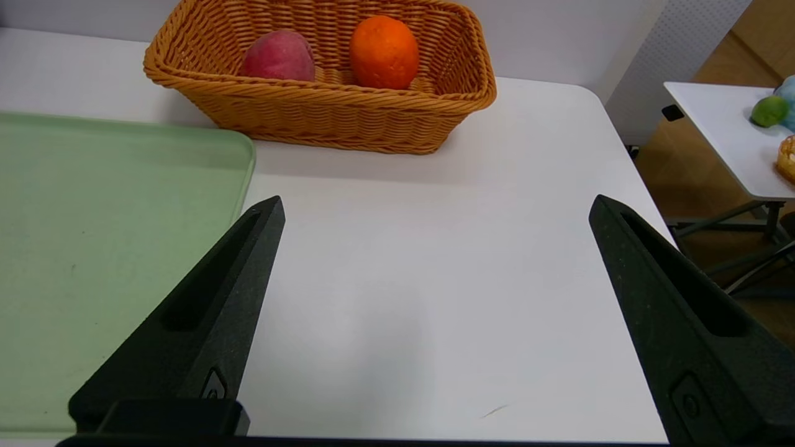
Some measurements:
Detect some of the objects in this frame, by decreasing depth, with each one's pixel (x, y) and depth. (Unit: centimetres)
green lime: [769, 111], 96.3 cm
white side table: [749, 151], 92.3 cm
orange fruit: [384, 52], 39.4 cm
brown wicker basket: [199, 50], 39.2 cm
red peach: [280, 54], 35.6 cm
white side table: [464, 290], 32.2 cm
green tray: [101, 220], 32.2 cm

